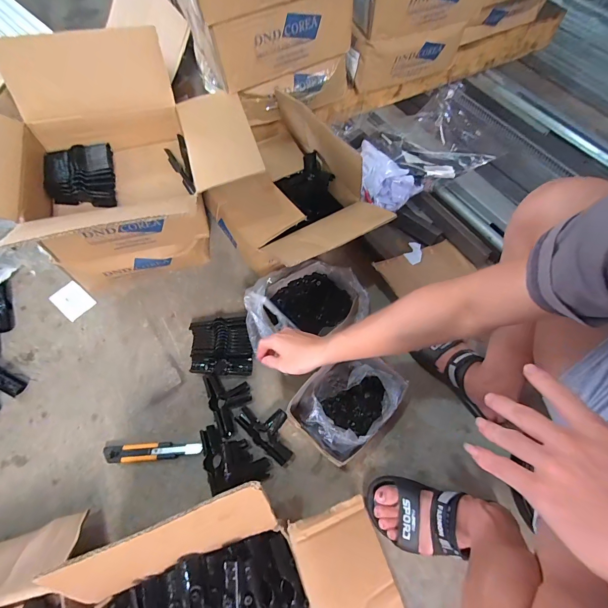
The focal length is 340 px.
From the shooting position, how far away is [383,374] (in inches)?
26.47

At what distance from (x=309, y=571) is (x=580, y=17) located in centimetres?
212.4

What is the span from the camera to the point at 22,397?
2.308 ft

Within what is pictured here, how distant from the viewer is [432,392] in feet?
2.377

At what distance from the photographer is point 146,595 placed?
1.462ft

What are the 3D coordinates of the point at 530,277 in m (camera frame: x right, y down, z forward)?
(0.228, -0.027, 0.341)

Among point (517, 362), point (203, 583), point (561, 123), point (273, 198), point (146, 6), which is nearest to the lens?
point (203, 583)

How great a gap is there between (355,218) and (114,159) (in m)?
0.582

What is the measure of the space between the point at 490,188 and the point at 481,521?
785 mm

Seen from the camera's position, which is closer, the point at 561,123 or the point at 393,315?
the point at 393,315

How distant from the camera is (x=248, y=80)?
73.4 cm

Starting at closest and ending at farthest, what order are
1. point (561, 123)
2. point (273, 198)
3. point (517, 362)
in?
point (517, 362) → point (273, 198) → point (561, 123)

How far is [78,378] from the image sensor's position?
0.726m

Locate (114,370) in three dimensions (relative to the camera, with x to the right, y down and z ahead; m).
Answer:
(-0.416, 0.145, 0.742)

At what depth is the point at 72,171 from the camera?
713mm

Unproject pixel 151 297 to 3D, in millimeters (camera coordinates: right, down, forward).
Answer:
(-370, -15, 818)

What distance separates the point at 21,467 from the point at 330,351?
64.6 cm

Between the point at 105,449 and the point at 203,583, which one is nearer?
the point at 203,583

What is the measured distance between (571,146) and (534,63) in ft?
1.509

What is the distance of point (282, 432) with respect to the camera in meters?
0.694

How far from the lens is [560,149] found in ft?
3.270

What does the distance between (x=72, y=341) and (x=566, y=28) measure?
2.017 m

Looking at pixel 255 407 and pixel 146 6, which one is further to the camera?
pixel 146 6
